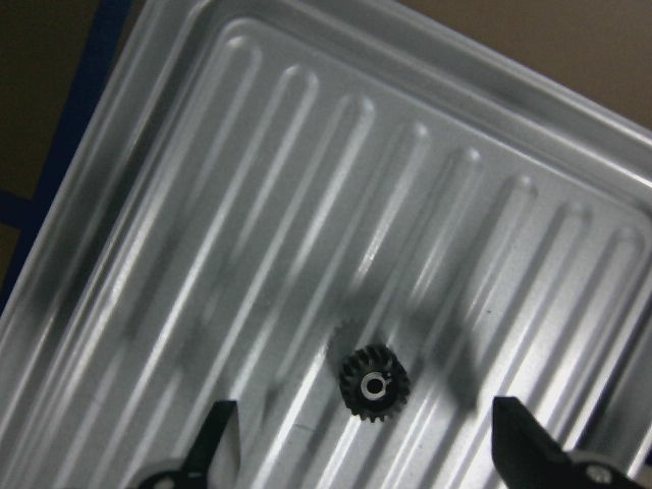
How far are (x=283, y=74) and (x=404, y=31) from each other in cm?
4.1

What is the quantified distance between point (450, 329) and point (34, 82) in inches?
6.26

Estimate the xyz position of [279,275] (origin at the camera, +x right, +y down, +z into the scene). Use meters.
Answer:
(-0.016, 0.010, 0.155)

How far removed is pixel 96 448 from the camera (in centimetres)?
15.6

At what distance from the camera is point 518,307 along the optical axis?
0.156m

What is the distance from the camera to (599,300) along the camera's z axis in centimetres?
15.6

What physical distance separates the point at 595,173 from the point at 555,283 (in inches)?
1.51

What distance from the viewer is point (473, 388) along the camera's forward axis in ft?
0.513

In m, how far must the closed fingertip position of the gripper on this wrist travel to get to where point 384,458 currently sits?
0.015

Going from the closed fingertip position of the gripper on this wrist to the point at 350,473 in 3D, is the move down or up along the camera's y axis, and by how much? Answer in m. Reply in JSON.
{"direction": "down", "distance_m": 0.018}

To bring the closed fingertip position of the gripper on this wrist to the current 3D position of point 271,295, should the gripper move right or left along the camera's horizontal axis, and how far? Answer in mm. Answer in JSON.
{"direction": "left", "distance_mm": 30}

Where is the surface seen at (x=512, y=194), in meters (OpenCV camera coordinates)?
(0.060, -0.016, 0.155)

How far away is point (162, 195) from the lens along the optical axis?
0.154m

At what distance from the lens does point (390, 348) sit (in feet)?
0.511

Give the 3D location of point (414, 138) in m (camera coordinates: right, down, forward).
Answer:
(0.028, -0.035, 0.154)

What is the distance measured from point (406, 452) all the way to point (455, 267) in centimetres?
6.4

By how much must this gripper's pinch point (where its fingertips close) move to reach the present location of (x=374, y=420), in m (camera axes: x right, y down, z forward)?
(0.002, -0.004, -0.015)

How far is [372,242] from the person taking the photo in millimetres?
155

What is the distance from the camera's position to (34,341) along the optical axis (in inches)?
6.05

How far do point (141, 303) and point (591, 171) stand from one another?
0.503 feet

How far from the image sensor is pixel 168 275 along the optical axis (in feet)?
0.507
